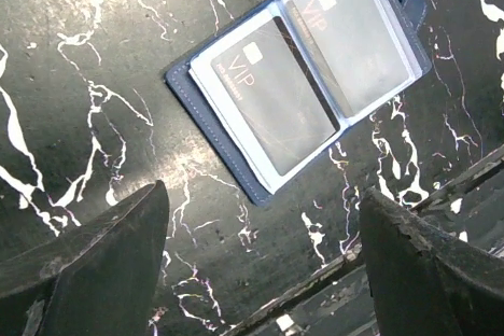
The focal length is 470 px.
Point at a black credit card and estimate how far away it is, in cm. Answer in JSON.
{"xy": [334, 11], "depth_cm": 29.2}
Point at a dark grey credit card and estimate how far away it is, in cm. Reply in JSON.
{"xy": [261, 70], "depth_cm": 27.9}
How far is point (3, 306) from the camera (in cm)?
5.8
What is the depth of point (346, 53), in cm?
29.8
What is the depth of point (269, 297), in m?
0.312
